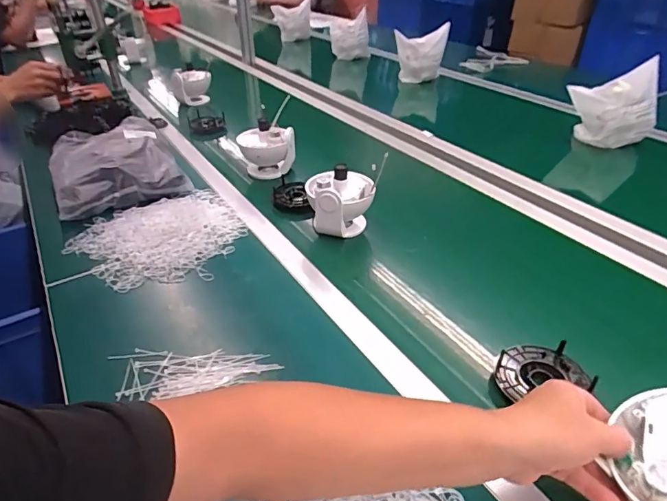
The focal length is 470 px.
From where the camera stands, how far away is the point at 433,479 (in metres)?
0.37

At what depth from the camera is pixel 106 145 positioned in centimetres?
97.2

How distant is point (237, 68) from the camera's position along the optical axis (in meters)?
1.76

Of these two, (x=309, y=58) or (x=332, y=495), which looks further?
(x=309, y=58)

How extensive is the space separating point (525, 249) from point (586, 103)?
1.440 feet

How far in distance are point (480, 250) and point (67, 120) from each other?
1.09 metres

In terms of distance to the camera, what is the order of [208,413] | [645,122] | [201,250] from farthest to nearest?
[645,122]
[201,250]
[208,413]

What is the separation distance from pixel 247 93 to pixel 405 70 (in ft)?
1.84

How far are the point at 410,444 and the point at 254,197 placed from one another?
75.0 cm

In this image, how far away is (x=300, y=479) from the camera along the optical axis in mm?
356

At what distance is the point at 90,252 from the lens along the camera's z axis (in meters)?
0.78

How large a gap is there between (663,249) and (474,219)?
29.1 cm

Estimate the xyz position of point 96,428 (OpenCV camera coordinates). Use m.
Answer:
(-0.146, 0.109, 0.271)

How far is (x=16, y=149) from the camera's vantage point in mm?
1301

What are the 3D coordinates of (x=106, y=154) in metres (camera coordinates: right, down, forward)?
(-0.461, -0.195, 0.926)

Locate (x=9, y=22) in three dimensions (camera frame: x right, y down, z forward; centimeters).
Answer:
(-134.4, -94.6, 189.1)

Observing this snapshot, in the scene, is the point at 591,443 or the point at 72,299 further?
the point at 72,299

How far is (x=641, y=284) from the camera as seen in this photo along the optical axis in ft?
2.56

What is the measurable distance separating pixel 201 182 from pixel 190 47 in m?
1.74

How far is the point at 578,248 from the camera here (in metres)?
0.85

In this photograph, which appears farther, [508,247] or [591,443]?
[508,247]

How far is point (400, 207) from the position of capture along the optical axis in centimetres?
85.0

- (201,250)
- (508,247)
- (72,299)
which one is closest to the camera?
(72,299)
